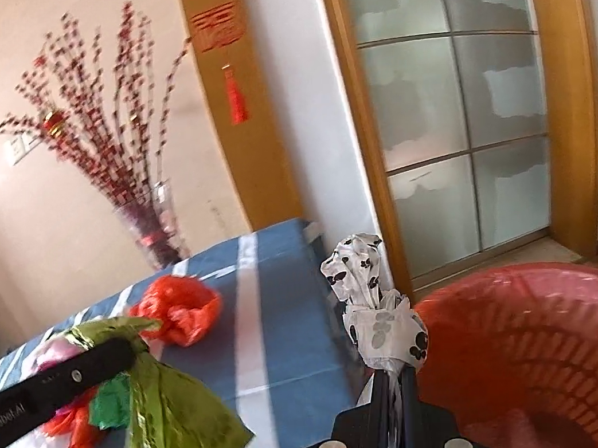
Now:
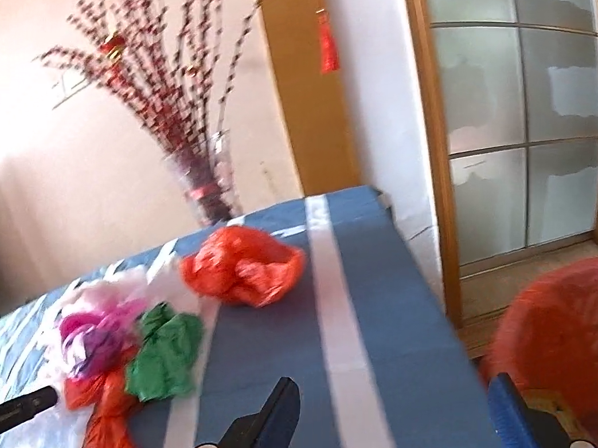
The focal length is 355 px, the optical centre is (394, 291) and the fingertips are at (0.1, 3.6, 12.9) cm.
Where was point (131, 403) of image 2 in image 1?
[96, 431]
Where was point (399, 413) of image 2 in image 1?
[286, 430]
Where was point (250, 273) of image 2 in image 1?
[178, 318]
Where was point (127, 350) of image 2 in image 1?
[90, 389]
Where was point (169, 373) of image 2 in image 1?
[122, 406]
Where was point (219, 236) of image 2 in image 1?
[155, 286]
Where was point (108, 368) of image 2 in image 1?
[77, 404]
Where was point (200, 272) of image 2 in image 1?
[142, 319]
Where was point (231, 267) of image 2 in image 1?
[165, 313]
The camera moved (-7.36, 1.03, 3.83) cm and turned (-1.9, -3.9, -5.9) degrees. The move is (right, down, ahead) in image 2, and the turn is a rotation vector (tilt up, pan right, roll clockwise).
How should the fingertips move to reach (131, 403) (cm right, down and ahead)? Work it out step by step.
Same point in image 1: (96, 431)
Lens distortion: too large to triangulate
Estimated depth: about 21.0 cm
Right of the camera: about -20.5 cm
Down from the camera: about 8.7 cm
Offset = (right, down, depth) - fingertips = (-20.5, 8.7, 21.0) - (0.1, 3.6, 12.9) = (-20.6, 5.1, 8.1) cm
If I closed now, would that point be between the fingertips? no
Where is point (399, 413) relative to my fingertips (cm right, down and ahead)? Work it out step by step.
Same point in image 1: (286, 430)
Lens distortion: too large to triangulate
Estimated depth: about 20.1 cm
Right of the camera: about 0.3 cm
Down from the camera: about 7.2 cm
Offset = (right, down, depth) - fingertips = (0.3, 7.2, 20.1) - (0.1, 3.6, 12.9) = (0.2, 3.6, 7.2) cm
If I closed now, would that point be between the fingertips? no
